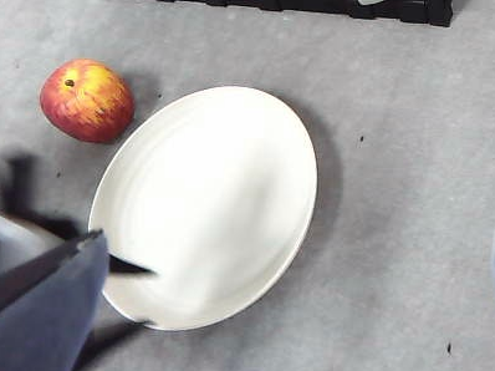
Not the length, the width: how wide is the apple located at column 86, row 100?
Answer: About 8 cm.
